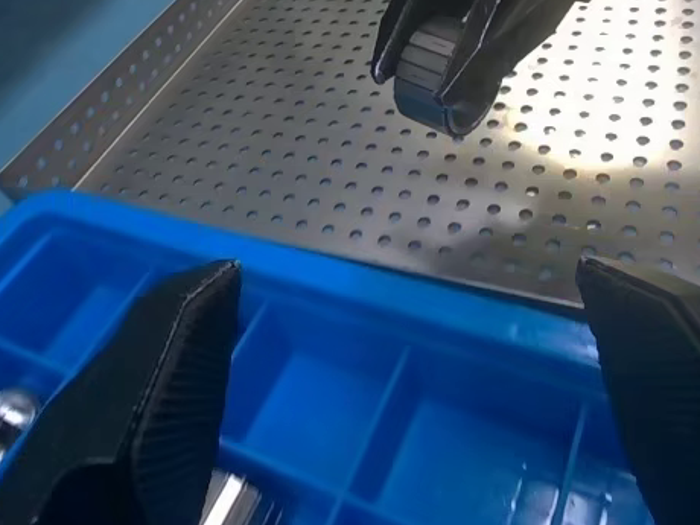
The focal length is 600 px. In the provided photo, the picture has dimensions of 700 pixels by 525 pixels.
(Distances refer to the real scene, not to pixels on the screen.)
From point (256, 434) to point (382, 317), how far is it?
6.7cm

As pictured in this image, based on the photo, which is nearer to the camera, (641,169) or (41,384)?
(41,384)

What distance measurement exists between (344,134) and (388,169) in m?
0.04

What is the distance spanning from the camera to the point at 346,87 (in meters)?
0.36

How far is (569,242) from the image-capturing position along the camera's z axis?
256mm

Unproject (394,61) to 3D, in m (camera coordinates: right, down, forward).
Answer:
(0.016, -0.069, 0.202)

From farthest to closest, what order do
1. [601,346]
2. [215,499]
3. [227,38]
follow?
[227,38] > [215,499] > [601,346]

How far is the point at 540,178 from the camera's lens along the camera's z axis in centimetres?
28.3

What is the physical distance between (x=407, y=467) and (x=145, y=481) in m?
0.15

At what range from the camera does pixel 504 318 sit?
175 mm

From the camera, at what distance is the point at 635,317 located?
0.278 feet

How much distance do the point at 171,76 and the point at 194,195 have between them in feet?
0.42

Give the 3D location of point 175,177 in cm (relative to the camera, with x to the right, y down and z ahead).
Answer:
(-10.0, -4.9, 34.1)

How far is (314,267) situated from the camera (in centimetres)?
20.1

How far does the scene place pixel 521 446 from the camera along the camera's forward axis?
0.646 ft

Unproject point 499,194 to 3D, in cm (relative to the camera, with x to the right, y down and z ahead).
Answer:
(7.1, -3.3, 28.3)

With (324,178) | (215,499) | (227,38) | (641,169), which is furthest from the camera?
(227,38)

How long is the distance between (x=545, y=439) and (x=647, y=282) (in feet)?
0.41

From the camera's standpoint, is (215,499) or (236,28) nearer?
(215,499)

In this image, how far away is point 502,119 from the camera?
1.032 ft

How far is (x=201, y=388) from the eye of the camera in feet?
0.27

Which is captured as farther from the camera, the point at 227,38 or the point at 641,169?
the point at 227,38

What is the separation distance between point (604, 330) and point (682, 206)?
19.6 centimetres
